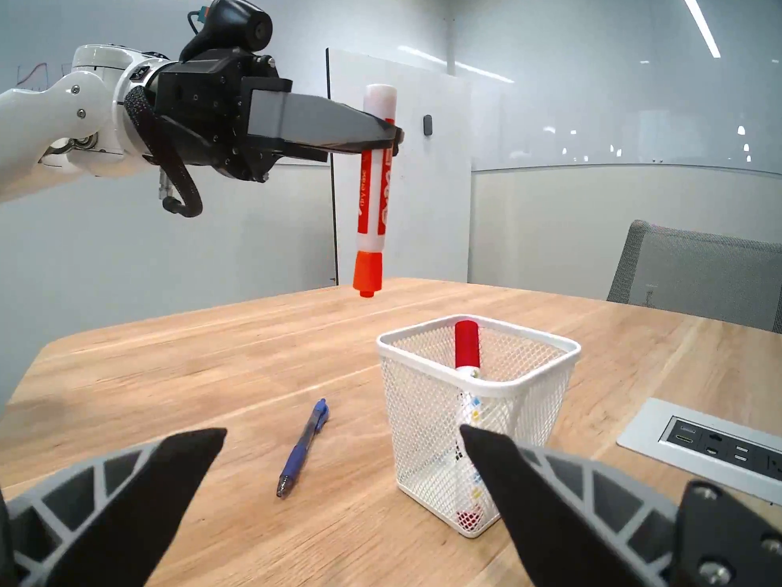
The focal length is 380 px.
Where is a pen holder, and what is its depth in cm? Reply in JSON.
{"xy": [517, 394], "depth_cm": 17.8}
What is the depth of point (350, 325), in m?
0.67
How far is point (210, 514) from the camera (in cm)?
24.8
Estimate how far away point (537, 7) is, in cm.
210.9
